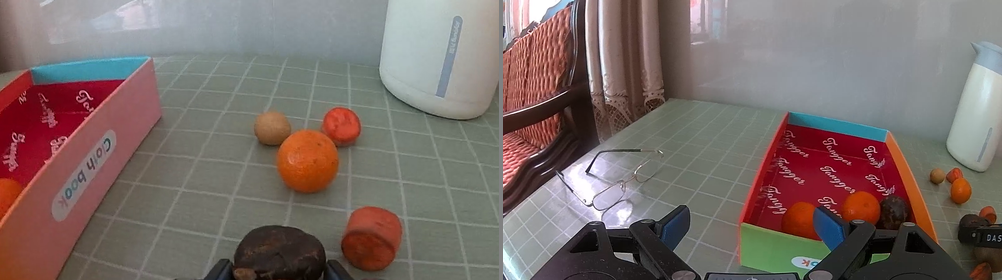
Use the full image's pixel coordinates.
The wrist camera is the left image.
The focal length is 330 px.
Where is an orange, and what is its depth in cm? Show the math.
Pixel: (307, 167)
Opposite edges: (304, 130), (310, 193)
Size in the image = √((310 − 304)² + (193 − 130)²) = 63 px
Physical size ≈ 3.9 cm
Distance = focal length × physical size / size in the image = 330 × 3.9 / 63 = 20.4 cm
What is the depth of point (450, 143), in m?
0.255
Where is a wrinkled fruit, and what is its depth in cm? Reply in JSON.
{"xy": [280, 255], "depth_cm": 11.8}
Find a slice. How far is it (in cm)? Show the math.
Pixel: (341, 125)
Opposite edges: (327, 111), (356, 139)
Size in the image = √((356 − 327)² + (139 − 111)²) = 40 px
Physical size ≈ 3.0 cm
Distance = focal length × physical size / size in the image = 330 × 3.0 / 40 = 24.8 cm
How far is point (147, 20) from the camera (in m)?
0.399
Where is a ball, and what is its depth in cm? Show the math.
Pixel: (272, 127)
Opposite edges: (253, 128), (291, 128)
Size in the image = 291 − 253 = 38 px
Physical size ≈ 2.8 cm
Distance = focal length × physical size / size in the image = 330 × 2.8 / 38 = 24.3 cm
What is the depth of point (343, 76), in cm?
34.0
